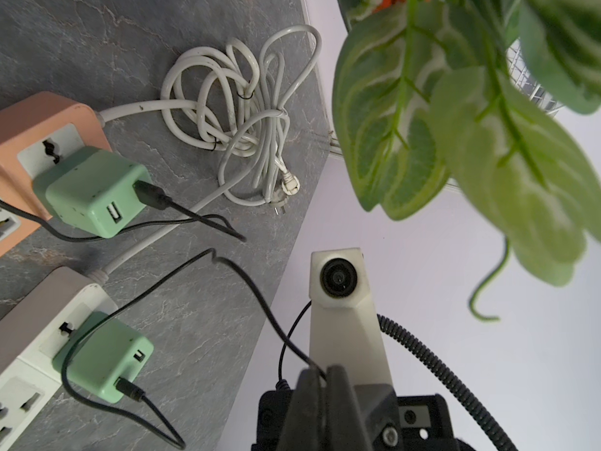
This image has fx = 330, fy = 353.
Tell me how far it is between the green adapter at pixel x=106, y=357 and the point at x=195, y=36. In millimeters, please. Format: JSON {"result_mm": 256}
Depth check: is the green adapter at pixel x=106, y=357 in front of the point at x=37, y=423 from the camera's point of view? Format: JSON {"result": true}
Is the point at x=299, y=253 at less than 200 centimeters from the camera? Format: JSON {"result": true}
